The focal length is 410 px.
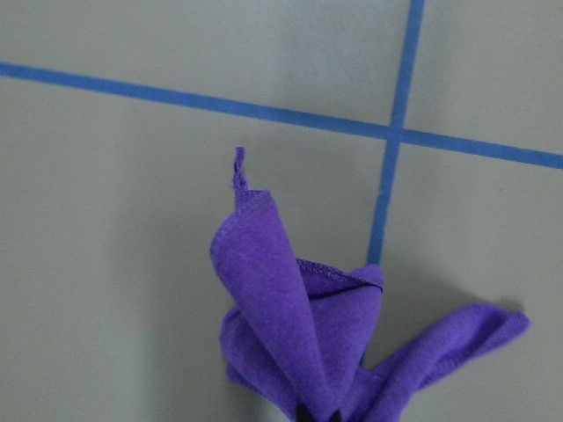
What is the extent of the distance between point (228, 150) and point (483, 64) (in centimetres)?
20.6

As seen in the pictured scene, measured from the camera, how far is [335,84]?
0.31m

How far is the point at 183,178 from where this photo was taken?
0.32 metres

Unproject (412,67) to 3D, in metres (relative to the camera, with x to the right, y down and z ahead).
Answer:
(0.099, -0.109, 0.311)

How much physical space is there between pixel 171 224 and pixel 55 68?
156 millimetres

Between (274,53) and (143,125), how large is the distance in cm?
11.6

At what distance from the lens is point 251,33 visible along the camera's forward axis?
0.32 m

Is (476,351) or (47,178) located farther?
(47,178)

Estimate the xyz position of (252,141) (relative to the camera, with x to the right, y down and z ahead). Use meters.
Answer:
(-0.024, -0.053, 0.315)

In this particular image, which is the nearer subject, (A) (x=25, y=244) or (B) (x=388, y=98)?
(B) (x=388, y=98)

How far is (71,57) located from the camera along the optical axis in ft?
1.06

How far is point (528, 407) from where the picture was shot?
1.012 feet

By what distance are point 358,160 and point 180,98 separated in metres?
0.15

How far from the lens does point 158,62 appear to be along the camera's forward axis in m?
0.32

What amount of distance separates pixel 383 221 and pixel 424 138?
0.233 feet

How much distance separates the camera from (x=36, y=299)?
0.34 m

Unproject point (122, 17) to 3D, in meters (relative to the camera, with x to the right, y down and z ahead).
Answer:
(-0.129, -0.156, 0.328)

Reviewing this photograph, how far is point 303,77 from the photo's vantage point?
31.4cm

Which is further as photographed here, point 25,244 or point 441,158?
point 25,244

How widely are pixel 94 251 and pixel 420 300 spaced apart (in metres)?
0.26

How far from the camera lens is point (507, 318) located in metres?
0.29
